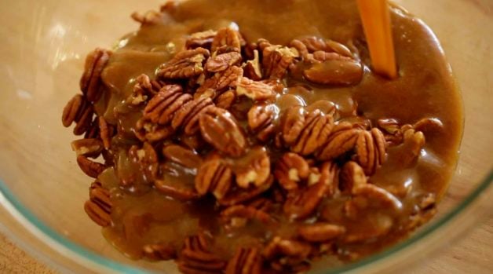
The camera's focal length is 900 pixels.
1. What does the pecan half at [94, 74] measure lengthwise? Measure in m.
0.029 metres end to end.
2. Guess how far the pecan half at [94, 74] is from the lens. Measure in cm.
Depth: 49.4 centimetres.
